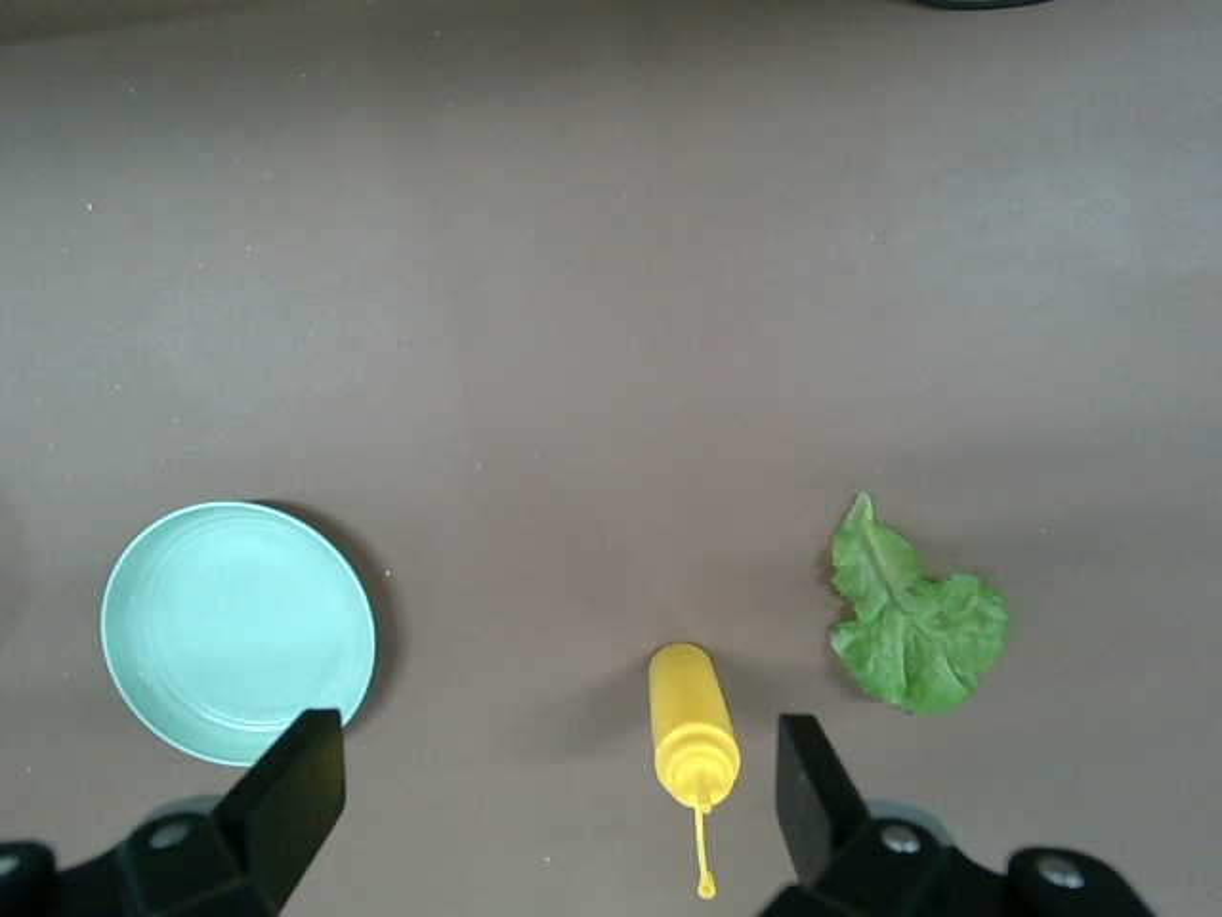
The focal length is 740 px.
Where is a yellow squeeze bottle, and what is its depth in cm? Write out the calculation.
Location: (697, 763)
Endpoints: (658, 780), (739, 756)
Apparent size = √((739 - 658)² + (780 - 756)²) = 84 px
Physical size ≈ 4.7 cm
Depth = focal length × physical size / apparent size = 740 × 4.7 / 84 = 41.4 cm
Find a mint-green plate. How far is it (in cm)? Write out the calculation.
Location: (235, 612)
Endpoints: (116, 680), (355, 575)
Apparent size = √((355 - 116)² + (680 - 575)²) = 261 px
Physical size ≈ 19.5 cm
Depth = focal length × physical size / apparent size = 740 × 19.5 / 261 = 55.3 cm
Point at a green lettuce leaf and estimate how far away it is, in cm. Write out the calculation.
Location: (923, 639)
Endpoints: (835, 569), (978, 677)
Apparent size = √((978 - 835)² + (677 - 569)²) = 179 px
Physical size ≈ 13.6 cm
Depth = focal length × physical size / apparent size = 740 × 13.6 / 179 = 56.2 cm
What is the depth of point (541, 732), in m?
0.558
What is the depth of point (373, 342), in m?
0.522
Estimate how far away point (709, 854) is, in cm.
56.9
